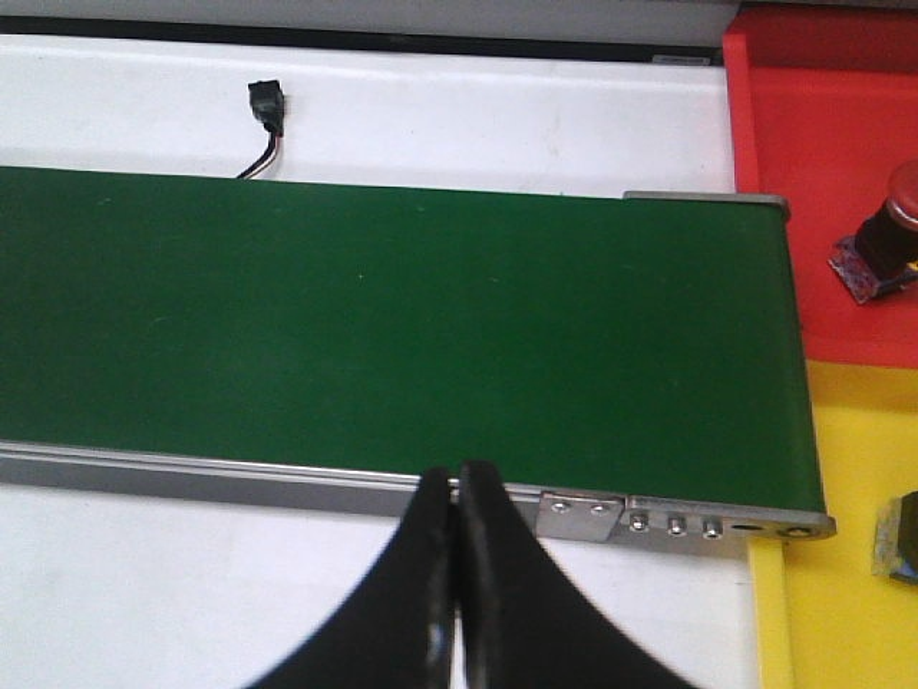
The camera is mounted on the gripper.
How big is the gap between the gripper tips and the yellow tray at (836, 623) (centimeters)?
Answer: 27.8 cm
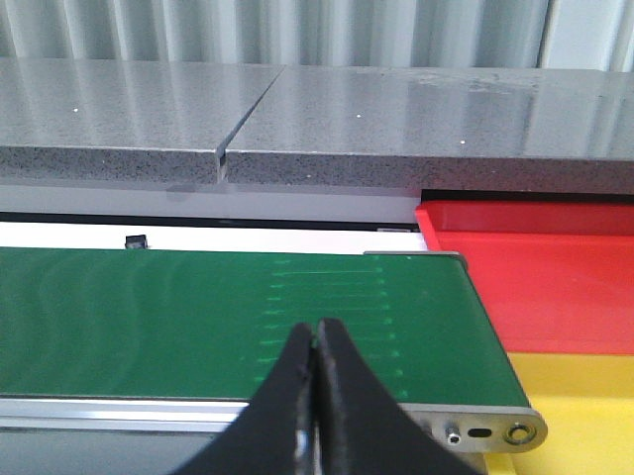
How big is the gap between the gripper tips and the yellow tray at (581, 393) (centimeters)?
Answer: 29.3 cm
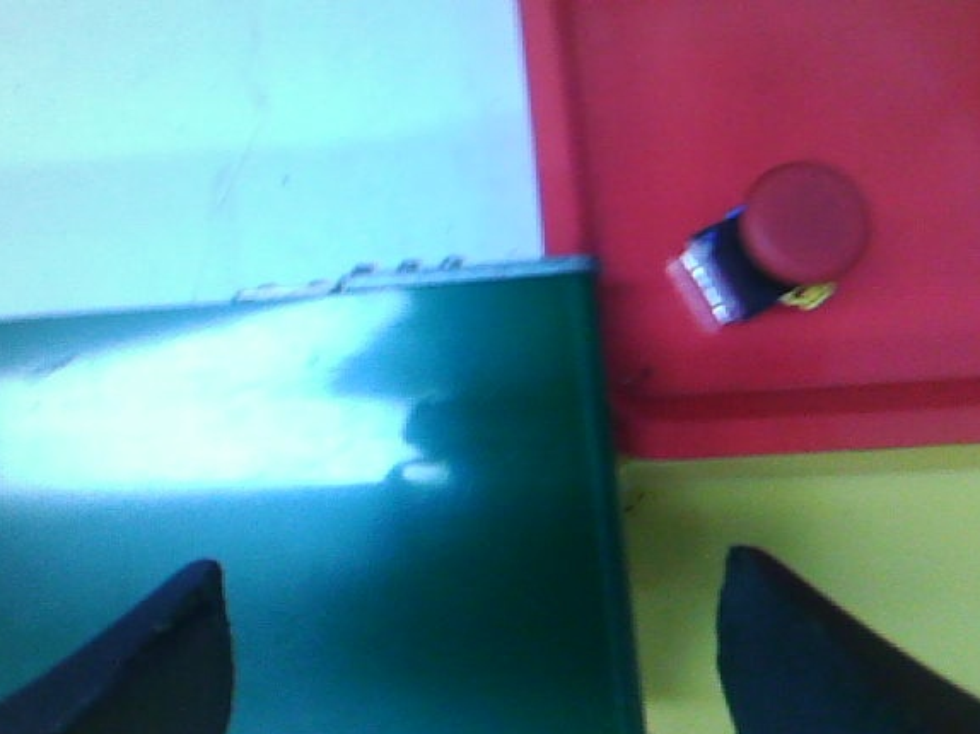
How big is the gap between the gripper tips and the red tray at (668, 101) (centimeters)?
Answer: 27.5 cm
